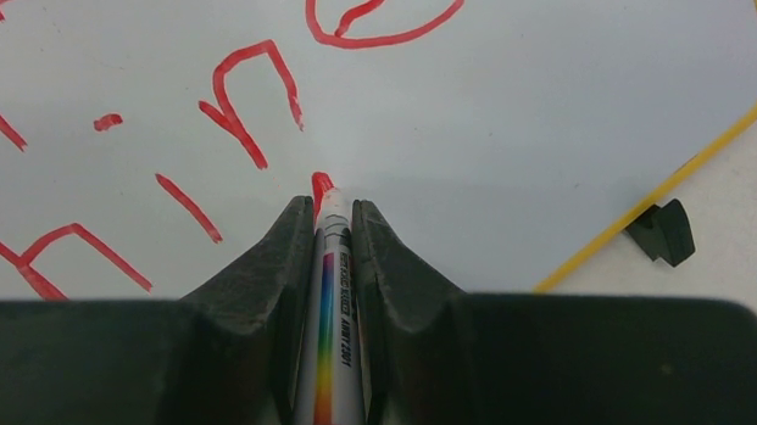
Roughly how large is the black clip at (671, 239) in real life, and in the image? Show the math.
Physical size ≈ 2.9 cm
Edges: (646, 209), (688, 259)
Size in the image = √((688 - 646)² + (259 - 209)²) = 65 px
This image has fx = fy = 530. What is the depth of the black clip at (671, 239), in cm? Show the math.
Distance = focal length × physical size / size in the image = 530 × 2.9 / 65 = 23.6 cm
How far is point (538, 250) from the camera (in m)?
0.221
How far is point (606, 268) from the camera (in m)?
0.249
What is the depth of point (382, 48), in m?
0.175
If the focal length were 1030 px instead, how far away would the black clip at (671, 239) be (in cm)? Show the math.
Distance = focal length × physical size / size in the image = 1030 × 2.9 / 65 = 46.0 cm
